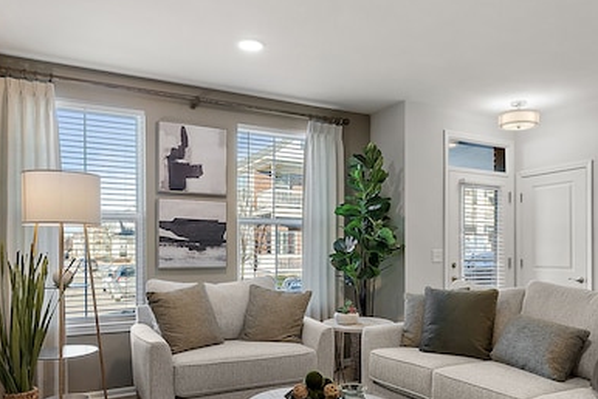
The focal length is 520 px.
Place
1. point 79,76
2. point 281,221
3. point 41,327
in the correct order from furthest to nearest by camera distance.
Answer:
1. point 281,221
2. point 79,76
3. point 41,327

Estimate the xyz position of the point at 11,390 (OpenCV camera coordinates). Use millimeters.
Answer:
(-1490, 1001, 2724)

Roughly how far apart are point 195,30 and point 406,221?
97.6 inches

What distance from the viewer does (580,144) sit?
186 inches

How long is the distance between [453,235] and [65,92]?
3.58 meters

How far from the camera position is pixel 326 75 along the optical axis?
4193 millimetres

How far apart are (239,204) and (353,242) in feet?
3.55

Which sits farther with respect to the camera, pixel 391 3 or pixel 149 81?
pixel 149 81

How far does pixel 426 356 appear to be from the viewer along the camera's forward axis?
3.09 m

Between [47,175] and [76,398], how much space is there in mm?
1417

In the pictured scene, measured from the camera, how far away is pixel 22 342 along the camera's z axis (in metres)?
2.72

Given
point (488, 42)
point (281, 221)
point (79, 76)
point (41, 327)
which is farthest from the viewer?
point (281, 221)

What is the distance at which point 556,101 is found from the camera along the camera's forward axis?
4.74m

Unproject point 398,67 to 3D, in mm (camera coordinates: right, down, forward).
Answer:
(771, -1005, 3989)

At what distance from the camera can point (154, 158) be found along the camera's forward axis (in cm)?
432

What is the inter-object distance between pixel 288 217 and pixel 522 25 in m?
2.56

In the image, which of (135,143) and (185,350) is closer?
(185,350)

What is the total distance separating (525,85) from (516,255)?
1.88 meters

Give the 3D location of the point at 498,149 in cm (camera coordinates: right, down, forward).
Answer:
(213, -53, 543)

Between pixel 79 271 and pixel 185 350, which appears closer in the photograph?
pixel 185 350

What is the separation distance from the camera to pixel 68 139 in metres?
4.09

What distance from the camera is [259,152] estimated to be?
481 centimetres

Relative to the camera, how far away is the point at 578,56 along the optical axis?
3.64 m
